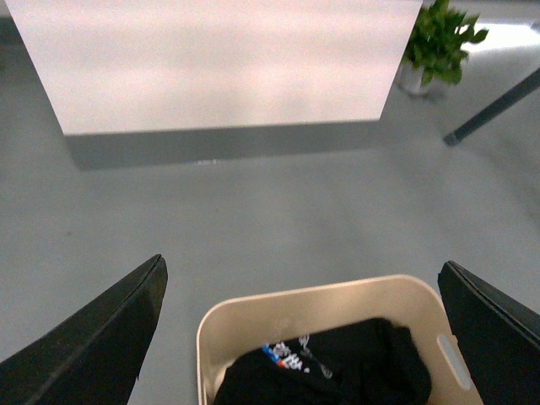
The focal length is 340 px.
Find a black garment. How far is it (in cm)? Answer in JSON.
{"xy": [366, 362], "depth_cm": 58.2}
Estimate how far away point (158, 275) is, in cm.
9.3
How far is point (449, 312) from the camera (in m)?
0.096
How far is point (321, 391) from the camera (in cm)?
55.1
